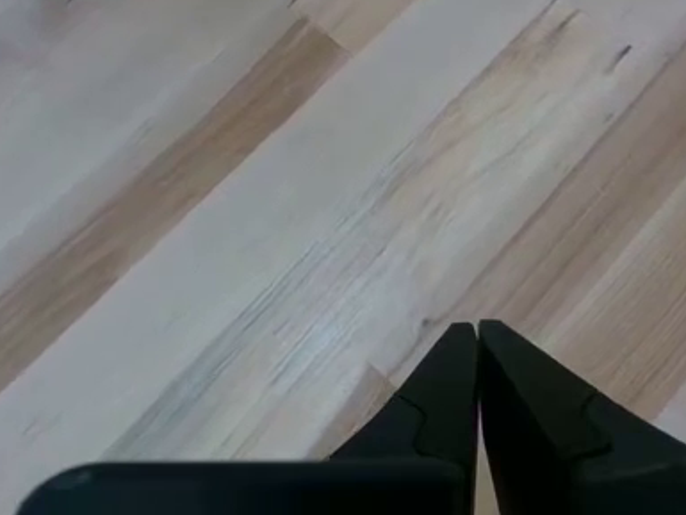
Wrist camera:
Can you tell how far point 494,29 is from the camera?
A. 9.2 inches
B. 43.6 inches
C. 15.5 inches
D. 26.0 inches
A

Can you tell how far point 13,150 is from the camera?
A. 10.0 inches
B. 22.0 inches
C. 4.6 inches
A

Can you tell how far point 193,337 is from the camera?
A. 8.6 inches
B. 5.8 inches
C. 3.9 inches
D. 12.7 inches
A

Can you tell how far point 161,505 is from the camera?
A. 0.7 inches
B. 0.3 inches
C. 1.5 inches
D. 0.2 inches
C

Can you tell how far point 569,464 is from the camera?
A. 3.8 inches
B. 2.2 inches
B

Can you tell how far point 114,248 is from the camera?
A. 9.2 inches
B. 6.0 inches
A

